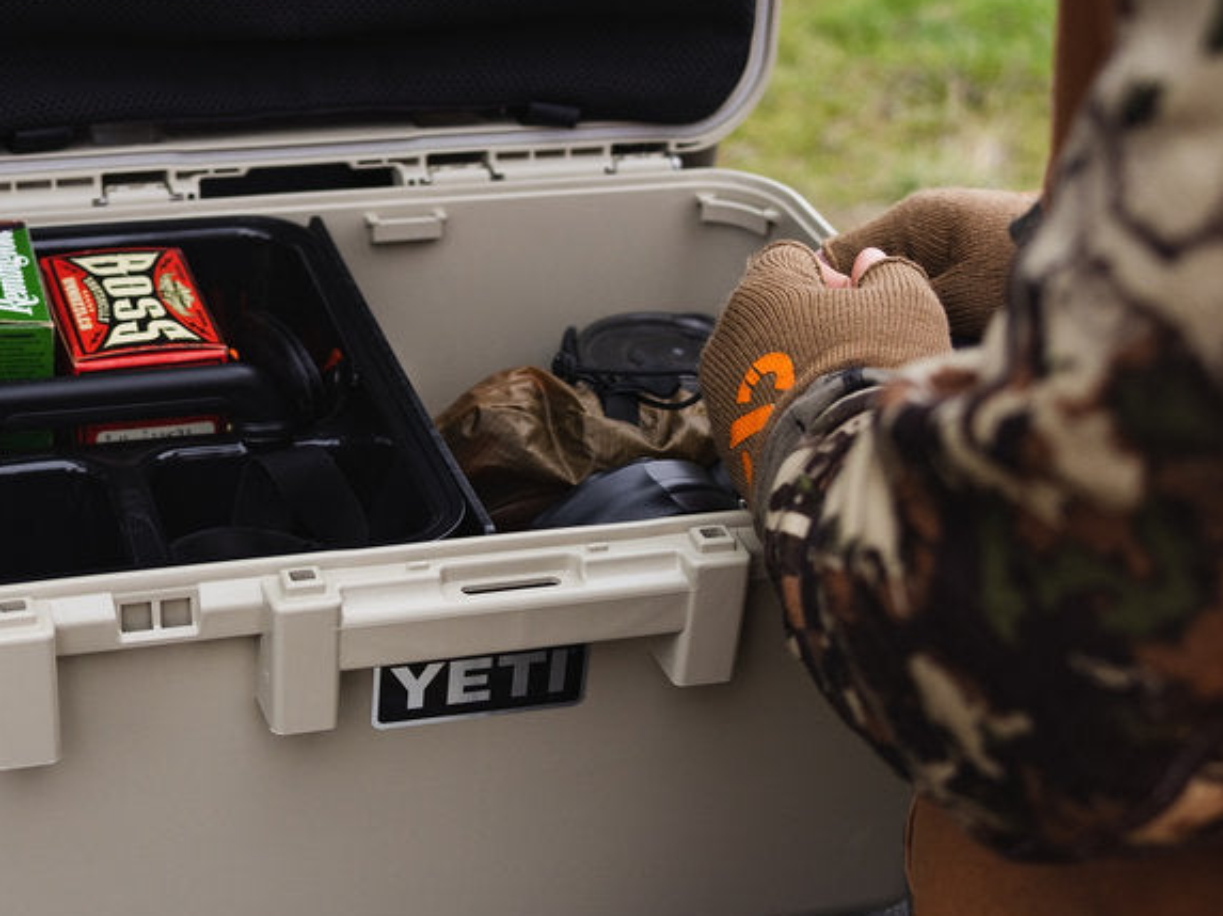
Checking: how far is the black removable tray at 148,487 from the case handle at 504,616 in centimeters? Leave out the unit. 26
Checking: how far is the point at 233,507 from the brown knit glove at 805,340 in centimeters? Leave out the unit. 38
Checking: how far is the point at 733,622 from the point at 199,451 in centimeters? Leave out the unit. 32
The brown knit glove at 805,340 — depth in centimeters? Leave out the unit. 135
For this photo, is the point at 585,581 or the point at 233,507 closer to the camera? point at 585,581
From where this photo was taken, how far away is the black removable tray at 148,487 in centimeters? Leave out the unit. 156
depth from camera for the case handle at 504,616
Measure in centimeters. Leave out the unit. 138
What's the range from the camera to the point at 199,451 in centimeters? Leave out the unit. 159
